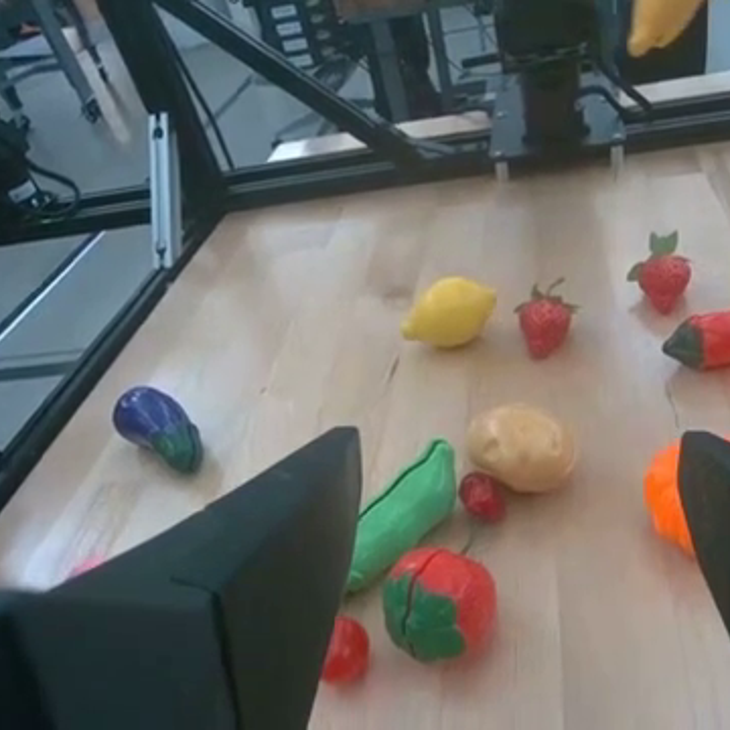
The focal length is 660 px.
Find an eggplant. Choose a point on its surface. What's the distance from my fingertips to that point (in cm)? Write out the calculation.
Where the fingertips would meet: at (526, 472), depth ~ 10.9 cm
Eggplant: at (159, 424), depth ~ 38.3 cm
Forward = object depth - fingertip depth = 38.3 - 10.9 = 27.4 cm
Right of the fingertips ~ -18.8 cm
Down from the fingertips ~ 1.9 cm
Straight-line distance = sqrt(forward**2 + right**2 + down**2) = sqrt(27.4**2 + (-18.8)**2 + 1.9**2) = 33.3 cm
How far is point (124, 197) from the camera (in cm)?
71.3
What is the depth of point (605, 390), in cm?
37.6
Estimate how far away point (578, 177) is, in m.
0.602
